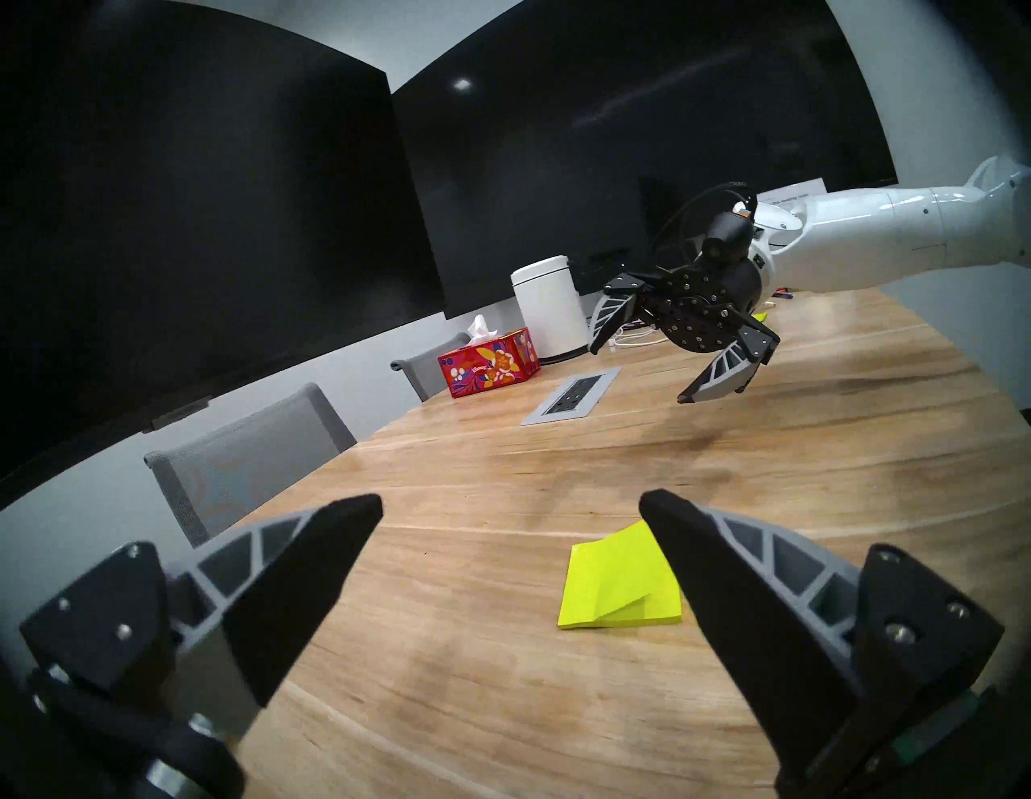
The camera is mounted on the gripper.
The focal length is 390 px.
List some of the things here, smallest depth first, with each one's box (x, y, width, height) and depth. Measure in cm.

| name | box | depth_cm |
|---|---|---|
| yellow sticky note pad | [558, 520, 123, 108] | 24.1 |
| gray mesh chair | [144, 383, 212, 164] | 77.0 |
| red tissue box | [438, 327, 102, 70] | 96.7 |
| white trash can | [511, 255, 79, 109] | 103.1 |
| large black tv screen | [394, 0, 502, 315] | 121.6 |
| gray mesh chair | [390, 332, 80, 70] | 126.6 |

